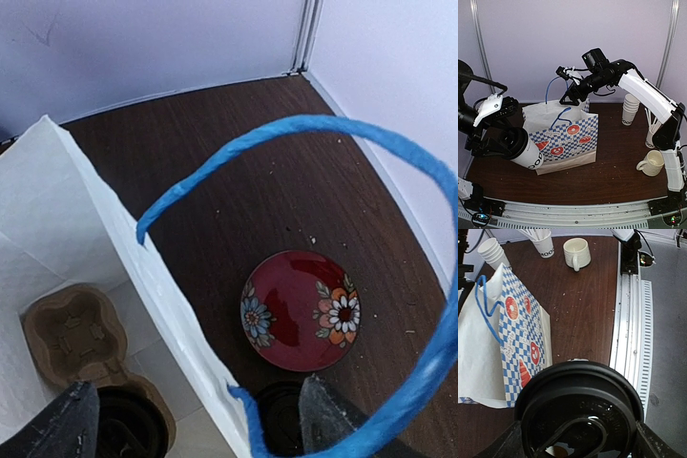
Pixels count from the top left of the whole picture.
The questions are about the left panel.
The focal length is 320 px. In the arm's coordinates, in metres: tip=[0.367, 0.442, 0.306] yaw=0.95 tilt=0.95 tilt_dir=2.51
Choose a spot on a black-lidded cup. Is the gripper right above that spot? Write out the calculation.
Black-lidded cup: at (128, 425)
Going straight down, the gripper lands at: (198, 400)
Offset right in the image: about -0.056 m
Offset up in the image: about -0.022 m
Image right, in the arm's axes = (cos(yaw), sin(yaw)) = (cos(0.95), sin(0.95)) = (0.582, 0.813)
Image up, in the arm's axes = (-sin(yaw), cos(yaw)) = (-0.813, 0.582)
Move = offset right * image right + offset up * image up = -0.056 * (0.582, 0.813) + (-0.022) * (-0.813, 0.582) = (-0.015, -0.058) m
Target = tip + move = (0.367, 0.442) + (-0.015, -0.058) = (0.352, 0.384) m
Length of the move = sqrt((-0.015)^2 + (-0.058)^2) = 0.060 m
Lined up (within 0.02 m)? 0.060 >= 0.02, so no
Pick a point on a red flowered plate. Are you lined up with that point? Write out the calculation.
Red flowered plate: at (301, 311)
Going straight down, the gripper lands at: (198, 400)
Offset right in the image: about 0.130 m
Offset up in the image: about 0.103 m
Image right, in the arm's axes = (cos(yaw), sin(yaw)) = (cos(0.95), sin(0.95)) = (0.582, 0.813)
Image up, in the arm's axes = (-sin(yaw), cos(yaw)) = (-0.813, 0.582)
Move = offset right * image right + offset up * image up = 0.130 * (0.582, 0.813) + 0.103 * (-0.813, 0.582) = (-0.008, 0.166) m
Target = tip + move = (0.367, 0.442) + (-0.008, 0.166) = (0.359, 0.608) m
Length of the move = sqrt((-0.008)^2 + 0.166^2) = 0.166 m
Lined up (within 0.02 m)? 0.166 >= 0.02, so no
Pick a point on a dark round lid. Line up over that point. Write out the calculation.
Dark round lid: at (275, 416)
Going straight down, the gripper lands at: (198, 400)
Offset right in the image: about 0.074 m
Offset up in the image: about -0.019 m
Image right, in the arm's axes = (cos(yaw), sin(yaw)) = (cos(0.95), sin(0.95)) = (0.582, 0.813)
Image up, in the arm's axes = (-sin(yaw), cos(yaw)) = (-0.813, 0.582)
Move = offset right * image right + offset up * image up = 0.074 * (0.582, 0.813) + (-0.019) * (-0.813, 0.582) = (0.059, 0.049) m
Target = tip + move = (0.367, 0.442) + (0.059, 0.049) = (0.426, 0.491) m
Length of the move = sqrt(0.059^2 + 0.049^2) = 0.077 m
Lined up before the move (within 0.02 m)? 0.077 >= 0.02, so no
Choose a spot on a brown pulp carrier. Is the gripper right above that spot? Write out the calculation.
Brown pulp carrier: at (70, 329)
Going straight down, the gripper lands at: (198, 400)
Offset right in the image: about -0.156 m
Offset up in the image: about 0.080 m
Image right, in the arm's axes = (cos(yaw), sin(yaw)) = (cos(0.95), sin(0.95)) = (0.582, 0.813)
Image up, in the arm's axes = (-sin(yaw), cos(yaw)) = (-0.813, 0.582)
Move = offset right * image right + offset up * image up = -0.156 * (0.582, 0.813) + 0.080 * (-0.813, 0.582) = (-0.156, -0.080) m
Target = tip + move = (0.367, 0.442) + (-0.156, -0.080) = (0.211, 0.362) m
Length of the move = sqrt((-0.156)^2 + (-0.080)^2) = 0.175 m
Lined up (within 0.02 m)? 0.175 >= 0.02, so no
